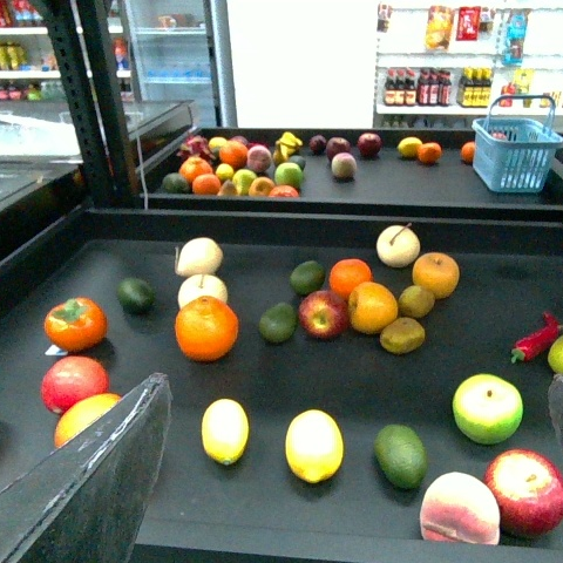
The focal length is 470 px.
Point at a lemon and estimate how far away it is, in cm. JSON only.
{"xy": [313, 446], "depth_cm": 52.6}
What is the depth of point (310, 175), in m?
1.56
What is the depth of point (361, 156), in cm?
177.3
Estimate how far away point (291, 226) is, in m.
1.05
